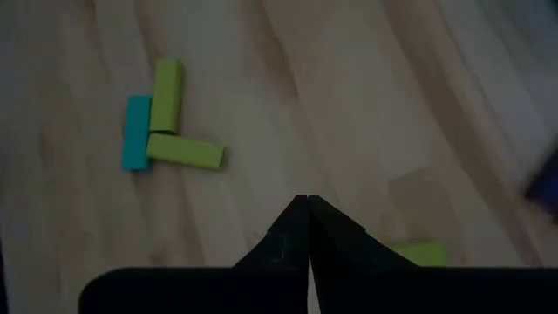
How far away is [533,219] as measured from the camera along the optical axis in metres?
0.24

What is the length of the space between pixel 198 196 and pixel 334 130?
5.69 inches

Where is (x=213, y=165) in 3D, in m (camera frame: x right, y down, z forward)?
(-0.063, 0.006, 0.262)

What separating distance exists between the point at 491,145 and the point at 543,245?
0.299 ft

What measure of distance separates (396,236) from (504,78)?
0.592 feet

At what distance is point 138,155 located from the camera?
0.27 m

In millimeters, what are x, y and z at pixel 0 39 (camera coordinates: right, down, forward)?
(-330, -140, 331)

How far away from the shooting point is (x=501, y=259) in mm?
235

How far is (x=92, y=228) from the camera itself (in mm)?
276

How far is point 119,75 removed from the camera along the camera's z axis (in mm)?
306

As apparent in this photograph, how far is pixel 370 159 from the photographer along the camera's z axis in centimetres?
26.2

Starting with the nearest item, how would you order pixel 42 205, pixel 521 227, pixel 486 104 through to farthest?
pixel 521 227 → pixel 486 104 → pixel 42 205

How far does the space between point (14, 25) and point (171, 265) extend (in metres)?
0.34

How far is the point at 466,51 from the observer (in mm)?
272

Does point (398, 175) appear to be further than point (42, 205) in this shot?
No

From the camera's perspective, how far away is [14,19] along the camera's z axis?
1.099 feet

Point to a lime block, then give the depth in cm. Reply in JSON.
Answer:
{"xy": [422, 253], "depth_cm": 23.3}

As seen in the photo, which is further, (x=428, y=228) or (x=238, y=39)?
(x=238, y=39)
